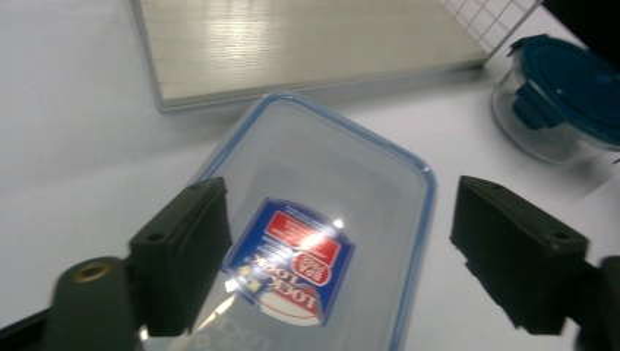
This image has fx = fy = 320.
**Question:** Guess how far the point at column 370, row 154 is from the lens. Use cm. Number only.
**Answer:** 20.0

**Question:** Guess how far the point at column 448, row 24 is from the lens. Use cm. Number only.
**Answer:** 41.8

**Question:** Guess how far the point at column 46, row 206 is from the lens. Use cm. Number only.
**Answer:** 19.8

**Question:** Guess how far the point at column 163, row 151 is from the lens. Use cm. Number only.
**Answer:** 23.8

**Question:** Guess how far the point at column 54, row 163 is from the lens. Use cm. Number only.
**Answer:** 21.3

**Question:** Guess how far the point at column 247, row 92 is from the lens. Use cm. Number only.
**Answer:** 27.9

